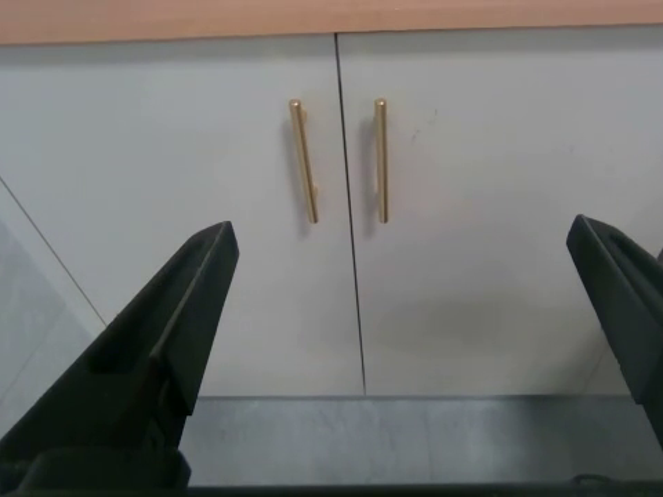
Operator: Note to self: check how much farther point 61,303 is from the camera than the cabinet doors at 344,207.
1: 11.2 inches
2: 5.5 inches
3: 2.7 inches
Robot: 2
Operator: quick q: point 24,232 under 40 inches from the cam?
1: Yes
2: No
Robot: 1
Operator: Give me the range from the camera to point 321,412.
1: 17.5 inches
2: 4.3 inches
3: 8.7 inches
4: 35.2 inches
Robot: 4
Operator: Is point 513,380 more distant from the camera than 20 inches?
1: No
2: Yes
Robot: 2
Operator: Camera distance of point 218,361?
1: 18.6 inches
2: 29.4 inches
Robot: 2
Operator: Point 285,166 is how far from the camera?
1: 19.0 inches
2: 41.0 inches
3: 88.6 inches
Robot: 1
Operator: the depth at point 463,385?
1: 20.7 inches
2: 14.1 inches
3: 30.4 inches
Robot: 3
